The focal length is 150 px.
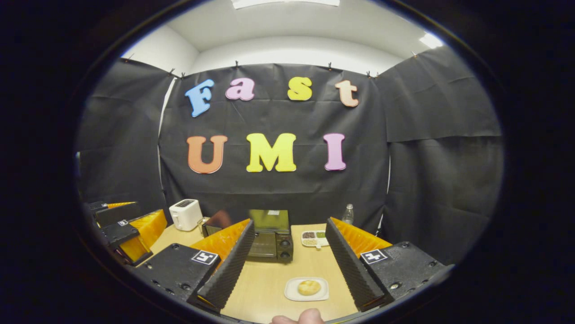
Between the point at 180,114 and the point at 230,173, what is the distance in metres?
0.679

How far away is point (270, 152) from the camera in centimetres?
103.5

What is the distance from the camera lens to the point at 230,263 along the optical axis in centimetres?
6.9

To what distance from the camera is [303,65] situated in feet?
3.303

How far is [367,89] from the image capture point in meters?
1.035

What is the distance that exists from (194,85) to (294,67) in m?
0.886

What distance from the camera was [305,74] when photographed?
1.023m

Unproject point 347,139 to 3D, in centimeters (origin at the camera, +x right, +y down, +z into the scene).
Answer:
(45.6, -22.5, 103.4)

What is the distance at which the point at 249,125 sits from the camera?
3.331 feet

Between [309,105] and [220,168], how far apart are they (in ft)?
2.849

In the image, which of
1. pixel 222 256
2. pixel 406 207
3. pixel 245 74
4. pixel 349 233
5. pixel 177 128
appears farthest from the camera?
pixel 245 74

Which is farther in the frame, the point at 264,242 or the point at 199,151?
the point at 199,151

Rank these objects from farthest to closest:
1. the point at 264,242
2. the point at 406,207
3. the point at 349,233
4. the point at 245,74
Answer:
the point at 245,74 → the point at 406,207 → the point at 264,242 → the point at 349,233

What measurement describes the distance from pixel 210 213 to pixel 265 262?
2.153 ft

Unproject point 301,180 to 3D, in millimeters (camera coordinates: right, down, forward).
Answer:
(94, 124, 1025)

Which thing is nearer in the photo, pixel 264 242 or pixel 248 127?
pixel 264 242

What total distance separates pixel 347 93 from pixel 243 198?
4.271ft

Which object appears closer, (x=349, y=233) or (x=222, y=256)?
(x=222, y=256)

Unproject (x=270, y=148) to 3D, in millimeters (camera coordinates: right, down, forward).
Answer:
(-130, -137, 1036)

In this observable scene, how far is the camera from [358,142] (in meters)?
1.031

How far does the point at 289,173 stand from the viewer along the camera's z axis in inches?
40.71

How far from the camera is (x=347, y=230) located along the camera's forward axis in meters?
0.114

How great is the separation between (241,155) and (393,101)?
135.6cm
